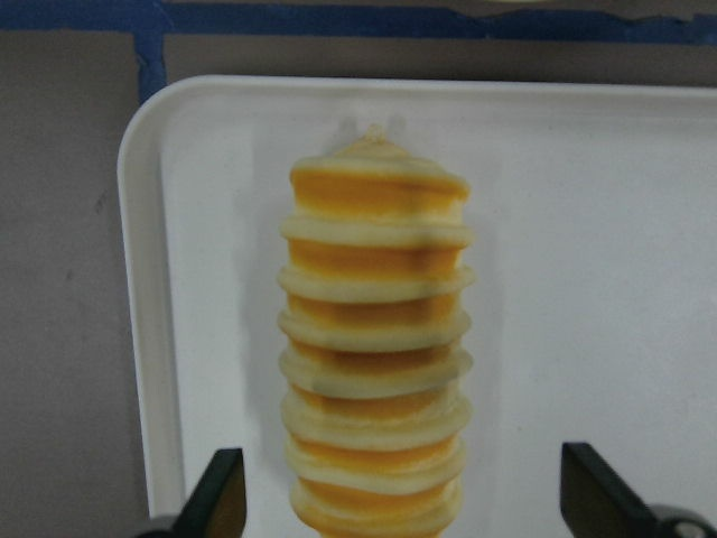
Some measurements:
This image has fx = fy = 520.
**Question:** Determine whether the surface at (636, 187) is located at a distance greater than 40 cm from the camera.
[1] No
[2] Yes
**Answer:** 1

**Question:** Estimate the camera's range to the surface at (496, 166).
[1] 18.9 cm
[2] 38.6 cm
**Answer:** 1

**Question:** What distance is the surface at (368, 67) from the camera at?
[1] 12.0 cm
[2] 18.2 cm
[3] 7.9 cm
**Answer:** 2

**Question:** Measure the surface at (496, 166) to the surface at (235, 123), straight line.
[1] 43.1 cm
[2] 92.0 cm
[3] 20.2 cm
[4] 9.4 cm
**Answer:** 4

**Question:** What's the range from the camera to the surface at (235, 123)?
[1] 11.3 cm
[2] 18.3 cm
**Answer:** 2

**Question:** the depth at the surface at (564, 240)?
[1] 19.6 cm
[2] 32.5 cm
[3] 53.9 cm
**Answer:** 1

